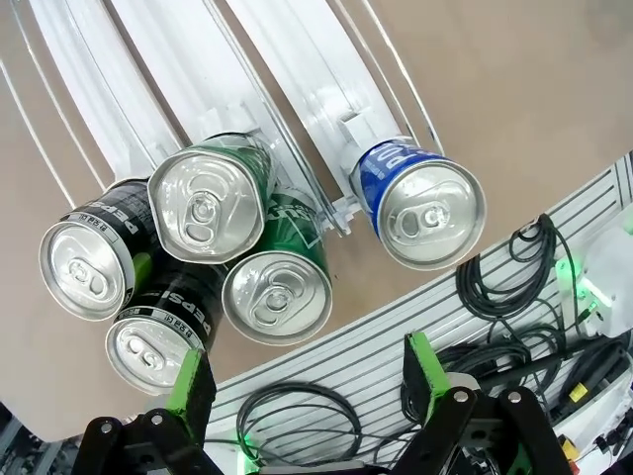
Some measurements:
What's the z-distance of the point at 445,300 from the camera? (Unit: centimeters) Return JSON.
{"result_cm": 50.1}
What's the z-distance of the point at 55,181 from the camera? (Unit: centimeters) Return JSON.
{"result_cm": 26.9}
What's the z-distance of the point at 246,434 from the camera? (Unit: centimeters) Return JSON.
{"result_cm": 57.2}
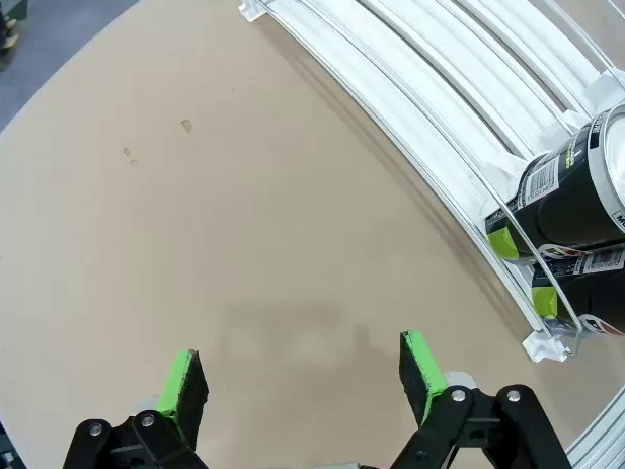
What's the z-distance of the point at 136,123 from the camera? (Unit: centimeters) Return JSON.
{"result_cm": 28.2}
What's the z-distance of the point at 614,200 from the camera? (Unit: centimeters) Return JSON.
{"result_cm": 10.3}
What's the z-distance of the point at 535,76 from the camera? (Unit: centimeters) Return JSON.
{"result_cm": 25.1}
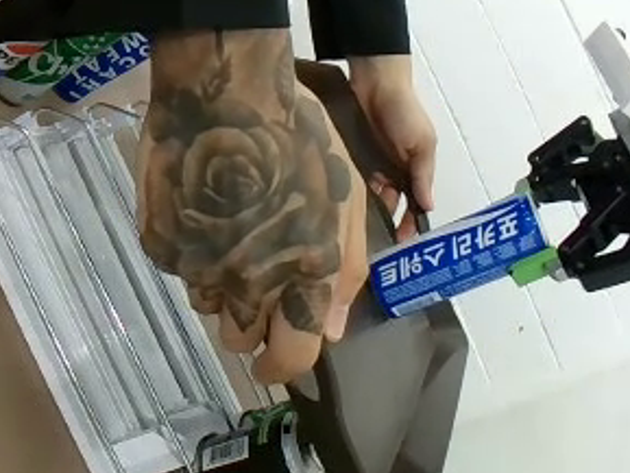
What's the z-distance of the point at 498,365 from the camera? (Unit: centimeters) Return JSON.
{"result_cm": 211.4}
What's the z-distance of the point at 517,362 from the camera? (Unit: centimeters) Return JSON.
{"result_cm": 209.8}
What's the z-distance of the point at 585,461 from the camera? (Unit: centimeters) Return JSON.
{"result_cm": 205.4}
